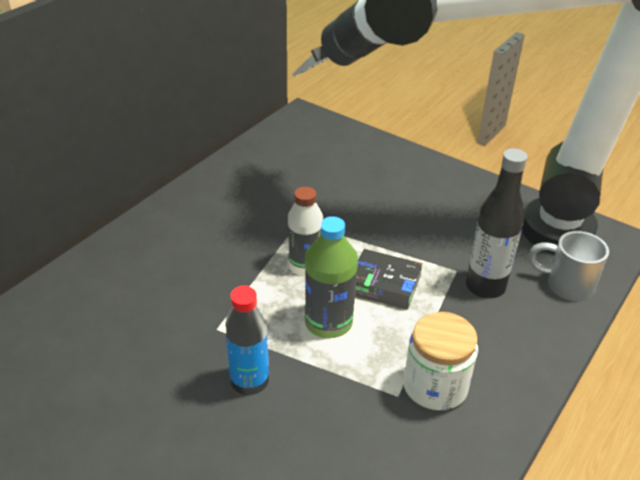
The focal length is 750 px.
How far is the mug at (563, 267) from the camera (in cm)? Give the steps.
Physical size ≈ 9.5 cm
Endpoints: (554, 292), (576, 231)
Size in the image = sqrt((576 - 554)^2 + (292 - 231)^2) = 65 px
Distance from the camera = focal length * physical size / size in the image = 750 * 9.5 / 65 = 109.6 cm
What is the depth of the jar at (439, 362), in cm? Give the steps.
Physical size ≈ 11.9 cm
Endpoints: (432, 408), (448, 313)
Size in the image = sqrt((448 - 432)^2 + (408 - 313)^2) = 96 px
Distance from the camera = focal length * physical size / size in the image = 750 * 11.9 / 96 = 93.0 cm
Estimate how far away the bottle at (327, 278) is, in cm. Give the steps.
Physical size ≈ 6.6 cm
Endpoints: (305, 278), (356, 278)
Size in the image = 356 - 305 = 51 px
Distance from the camera = focal length * physical size / size in the image = 750 * 6.6 / 51 = 97.1 cm
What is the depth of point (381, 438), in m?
0.901
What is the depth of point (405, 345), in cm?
101.4
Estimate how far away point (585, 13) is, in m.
3.796
